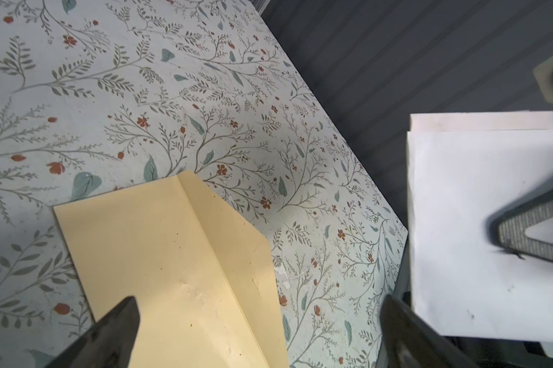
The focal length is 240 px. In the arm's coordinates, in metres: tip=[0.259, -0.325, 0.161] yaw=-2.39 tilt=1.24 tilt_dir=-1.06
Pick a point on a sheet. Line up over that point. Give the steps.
Sheet: at (98, 75)
Where the gripper would land: (144, 350)
Error right in the picture ≈ -0.121 m
Error up in the picture ≈ 0.232 m
Picture right, in the arm's axes = (cos(yaw), sin(yaw)) = (cos(-2.39), sin(-2.39)) = (-0.731, -0.683)
Picture up, in the arm's axes = (-sin(yaw), cos(yaw)) = (0.683, -0.731)
Move = error right · picture right + error up · picture up = -0.121 · (-0.731, -0.683) + 0.232 · (0.683, -0.731) = (0.247, -0.087) m
Goal = tip + move = (0.259, -0.325) + (0.247, -0.087) = (0.506, -0.412) m
Length of the move = √(0.247² + (-0.087)²) = 0.262 m
Lined up before moving (within 0.02 m)? 0.262 ≥ 0.02, so no
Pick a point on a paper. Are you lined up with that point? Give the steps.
Paper: at (484, 293)
Where the gripper would land: (144, 350)
Error right in the picture ≈ 0.148 m
Error up in the picture ≈ 0.021 m
Picture right, in the arm's axes = (cos(yaw), sin(yaw)) = (cos(-2.39), sin(-2.39)) = (-0.731, -0.683)
Picture up, in the arm's axes = (-sin(yaw), cos(yaw)) = (0.683, -0.731)
Move = error right · picture right + error up · picture up = 0.148 · (-0.731, -0.683) + 0.021 · (0.683, -0.731) = (-0.094, -0.116) m
Goal = tip + move = (0.259, -0.325) + (-0.094, -0.116) = (0.165, -0.441) m
Length of the move = √((-0.094)² + (-0.116)²) = 0.149 m
Lined up (within 0.02 m)? 0.149 ≥ 0.02, so no
